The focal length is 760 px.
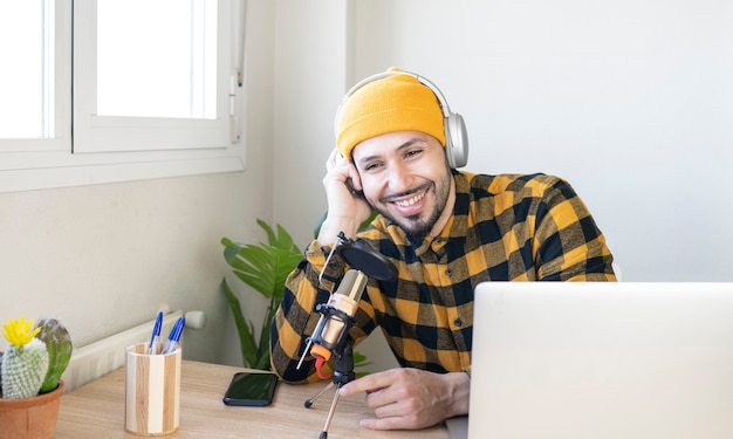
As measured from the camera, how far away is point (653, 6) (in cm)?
220

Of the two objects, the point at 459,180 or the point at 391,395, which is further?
the point at 459,180

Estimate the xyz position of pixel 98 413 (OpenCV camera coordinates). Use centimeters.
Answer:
(-46, 34, 132)

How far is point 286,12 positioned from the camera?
2.41m

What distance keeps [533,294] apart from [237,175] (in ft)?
4.71

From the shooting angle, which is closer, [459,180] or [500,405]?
[500,405]

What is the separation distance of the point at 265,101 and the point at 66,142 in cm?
95

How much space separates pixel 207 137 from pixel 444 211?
0.74m

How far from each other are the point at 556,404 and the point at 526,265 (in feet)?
2.27

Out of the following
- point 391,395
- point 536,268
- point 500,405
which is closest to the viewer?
point 500,405

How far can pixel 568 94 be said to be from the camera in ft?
7.52

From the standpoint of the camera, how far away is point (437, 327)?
1.64m

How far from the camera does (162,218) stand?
182cm

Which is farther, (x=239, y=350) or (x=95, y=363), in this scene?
(x=239, y=350)

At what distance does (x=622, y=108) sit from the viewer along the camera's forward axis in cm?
225

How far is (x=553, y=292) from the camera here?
36.6 inches

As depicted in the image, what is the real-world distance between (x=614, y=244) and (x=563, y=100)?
460 mm

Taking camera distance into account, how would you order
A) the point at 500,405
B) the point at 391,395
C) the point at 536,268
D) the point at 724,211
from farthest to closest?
the point at 724,211
the point at 536,268
the point at 391,395
the point at 500,405

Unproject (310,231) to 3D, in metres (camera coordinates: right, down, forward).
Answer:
(-0.18, 0.04, 2.48)

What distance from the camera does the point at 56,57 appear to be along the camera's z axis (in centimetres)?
148

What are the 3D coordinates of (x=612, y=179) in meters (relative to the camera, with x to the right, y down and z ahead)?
(0.74, -0.12, 2.28)

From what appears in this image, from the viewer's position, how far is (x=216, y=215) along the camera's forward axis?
6.89ft

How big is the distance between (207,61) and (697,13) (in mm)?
1391
